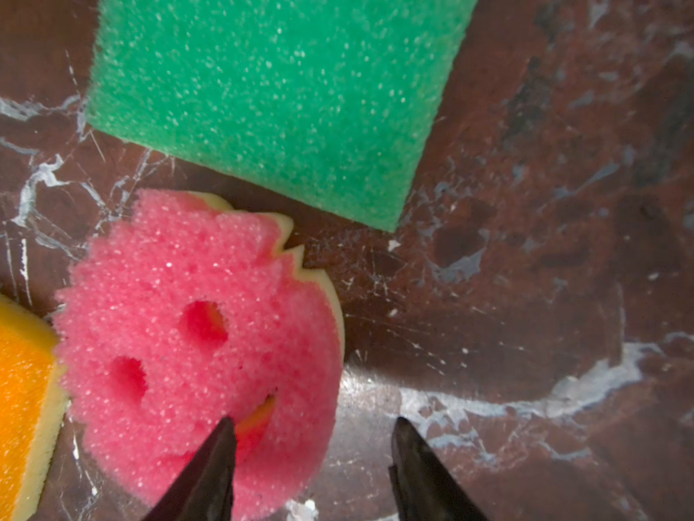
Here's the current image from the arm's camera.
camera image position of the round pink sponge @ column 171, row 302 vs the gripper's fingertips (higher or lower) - Higher.
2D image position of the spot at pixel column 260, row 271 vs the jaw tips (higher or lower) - Higher.
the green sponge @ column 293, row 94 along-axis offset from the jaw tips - 0.039 metres.
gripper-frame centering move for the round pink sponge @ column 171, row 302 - 0.042 metres to the left, 0.039 metres up.
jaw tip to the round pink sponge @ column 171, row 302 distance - 0.058 metres.
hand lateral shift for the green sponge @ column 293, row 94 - 0.006 metres to the left.
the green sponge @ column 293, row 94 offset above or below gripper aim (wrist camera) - 0.091 metres up.
